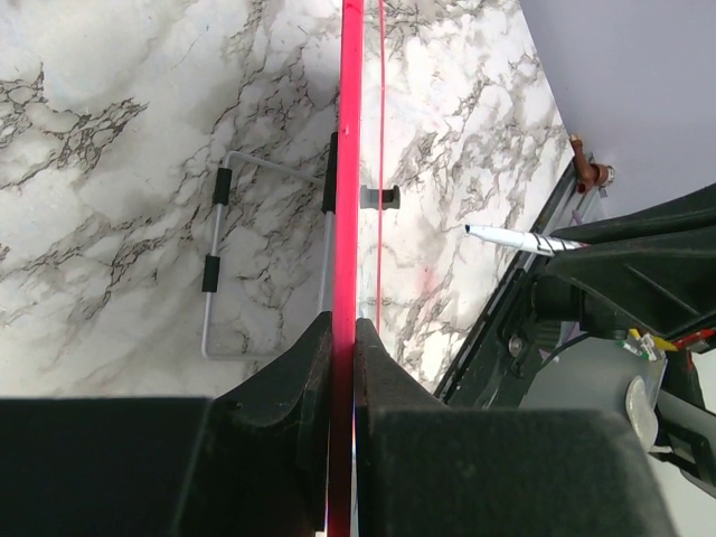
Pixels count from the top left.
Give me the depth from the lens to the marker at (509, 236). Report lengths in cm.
Its depth is about 22.5 cm.
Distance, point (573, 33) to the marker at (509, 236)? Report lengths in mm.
Close to 574 mm.
